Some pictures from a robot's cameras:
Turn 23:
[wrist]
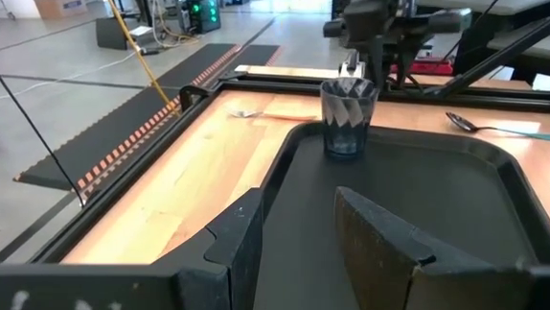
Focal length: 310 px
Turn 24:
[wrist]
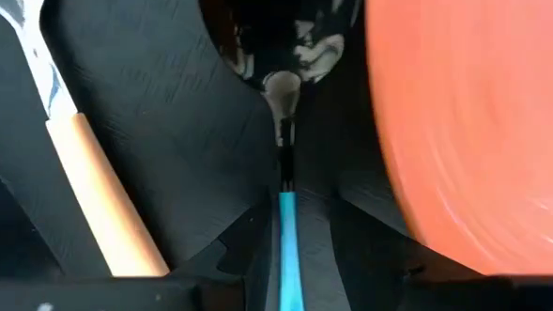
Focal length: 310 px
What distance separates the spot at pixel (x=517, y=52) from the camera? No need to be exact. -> 9 cm
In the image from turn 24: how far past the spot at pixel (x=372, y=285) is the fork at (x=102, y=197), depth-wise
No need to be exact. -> 3 cm
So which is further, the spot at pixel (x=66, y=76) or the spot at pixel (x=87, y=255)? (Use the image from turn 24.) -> the spot at pixel (x=87, y=255)
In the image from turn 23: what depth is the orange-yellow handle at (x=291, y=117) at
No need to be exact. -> 64 cm
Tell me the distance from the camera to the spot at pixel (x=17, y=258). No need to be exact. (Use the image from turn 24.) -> 12 cm
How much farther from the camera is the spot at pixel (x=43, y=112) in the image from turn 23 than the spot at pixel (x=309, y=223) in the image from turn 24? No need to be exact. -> 263 cm
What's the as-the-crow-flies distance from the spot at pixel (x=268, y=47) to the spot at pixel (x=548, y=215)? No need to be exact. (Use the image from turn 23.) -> 391 cm
